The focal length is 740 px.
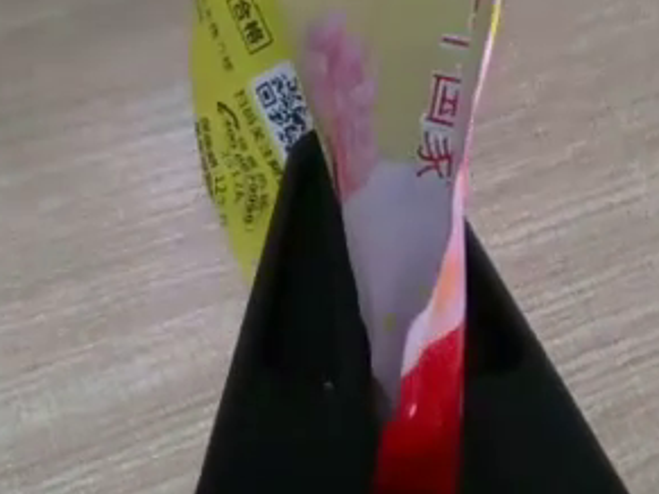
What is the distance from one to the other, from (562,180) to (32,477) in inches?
8.21

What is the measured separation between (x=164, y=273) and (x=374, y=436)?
18.8 cm

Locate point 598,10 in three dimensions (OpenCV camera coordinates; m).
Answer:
(0.102, -0.090, 0.278)

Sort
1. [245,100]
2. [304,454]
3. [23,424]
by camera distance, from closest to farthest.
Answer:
[304,454], [245,100], [23,424]

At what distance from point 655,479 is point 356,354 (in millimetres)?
223

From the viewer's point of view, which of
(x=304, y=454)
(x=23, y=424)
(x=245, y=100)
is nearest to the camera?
(x=304, y=454)

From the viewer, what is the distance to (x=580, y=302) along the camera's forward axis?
0.871ft

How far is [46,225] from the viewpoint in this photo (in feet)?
0.810

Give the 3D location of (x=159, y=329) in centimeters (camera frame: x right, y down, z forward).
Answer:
(-5.8, 2.8, 24.9)

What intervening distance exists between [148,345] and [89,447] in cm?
3.8

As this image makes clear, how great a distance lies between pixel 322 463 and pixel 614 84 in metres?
0.245

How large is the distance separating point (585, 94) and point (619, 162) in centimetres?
2.8

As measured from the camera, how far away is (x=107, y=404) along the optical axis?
244mm

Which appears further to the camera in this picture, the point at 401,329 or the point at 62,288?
the point at 62,288

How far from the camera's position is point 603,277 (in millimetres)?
268

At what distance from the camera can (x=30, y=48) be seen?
252 mm

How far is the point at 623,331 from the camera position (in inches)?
10.49

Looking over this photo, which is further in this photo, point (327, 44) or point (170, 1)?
point (170, 1)

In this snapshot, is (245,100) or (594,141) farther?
(594,141)

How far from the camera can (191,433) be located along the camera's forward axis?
247 mm

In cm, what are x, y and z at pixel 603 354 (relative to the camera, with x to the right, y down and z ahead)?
(9.5, 3.7, 26.5)

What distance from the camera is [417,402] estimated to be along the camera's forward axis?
0.241ft

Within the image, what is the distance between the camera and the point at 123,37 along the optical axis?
25.7 centimetres
